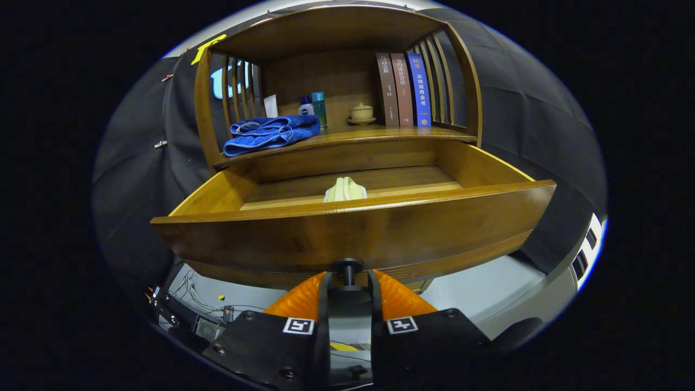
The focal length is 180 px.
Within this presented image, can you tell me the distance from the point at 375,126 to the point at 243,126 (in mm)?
325

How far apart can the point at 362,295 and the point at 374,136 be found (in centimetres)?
26.1

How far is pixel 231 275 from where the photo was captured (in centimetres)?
14.4

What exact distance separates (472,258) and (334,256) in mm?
135

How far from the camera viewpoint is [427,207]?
114 mm

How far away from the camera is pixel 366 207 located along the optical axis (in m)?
0.114

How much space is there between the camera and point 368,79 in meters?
0.456

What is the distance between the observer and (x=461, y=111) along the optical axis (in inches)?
12.13

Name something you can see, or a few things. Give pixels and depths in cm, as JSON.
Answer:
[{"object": "drawer", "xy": [353, 227], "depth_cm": 12.1}]

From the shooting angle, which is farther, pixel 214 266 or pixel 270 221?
pixel 214 266

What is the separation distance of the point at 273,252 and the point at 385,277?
0.092 metres

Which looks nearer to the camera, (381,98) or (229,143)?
(229,143)

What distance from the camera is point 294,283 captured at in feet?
0.459

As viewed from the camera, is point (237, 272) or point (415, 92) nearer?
point (237, 272)

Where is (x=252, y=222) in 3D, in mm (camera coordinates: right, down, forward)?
(-73, 16, 116)

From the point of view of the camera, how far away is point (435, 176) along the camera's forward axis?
1.212ft

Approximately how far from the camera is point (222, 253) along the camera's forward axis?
0.133 meters

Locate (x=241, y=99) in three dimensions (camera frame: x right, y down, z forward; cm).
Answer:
(-30.3, -32.7, 33.3)
